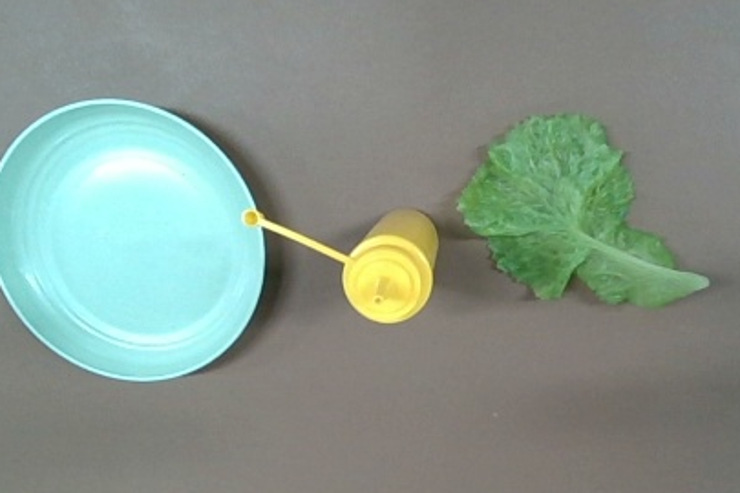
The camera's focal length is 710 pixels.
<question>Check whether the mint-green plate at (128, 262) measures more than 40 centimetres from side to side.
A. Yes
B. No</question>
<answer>B. No</answer>
